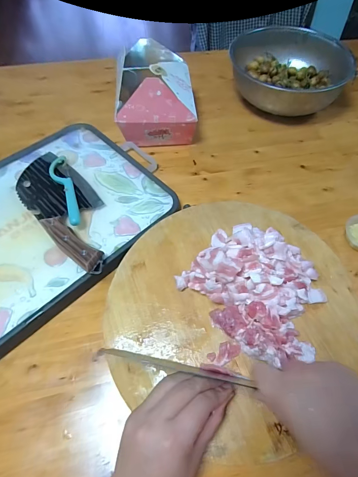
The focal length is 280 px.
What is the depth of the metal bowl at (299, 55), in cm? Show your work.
Endpoints: (231, 68), (357, 68)
Actual span ≈ 27.5 cm
Span in pixels = 357 - 231 = 126 px
Distance from the camera = focal length · actual span / span in pixels = 280 · 27.5 / 126 = 61.1 cm
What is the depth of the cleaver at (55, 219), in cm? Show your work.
Endpoints: (23, 170), (102, 266)
Actual span ≈ 19.0 cm
Span in pixels = √((102 - 23)² + (266 - 170)²) = 124 px
Distance from the camera = focal length · actual span / span in pixels = 280 · 19.0 / 124 = 42.9 cm
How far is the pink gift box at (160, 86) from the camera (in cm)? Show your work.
Endpoints: (151, 38), (151, 146)
Actual span ≈ 20.2 cm
Span in pixels = 146 - 38 = 108 px
Distance from the camera = focal length · actual span / span in pixels = 280 · 20.2 / 108 = 52.4 cm
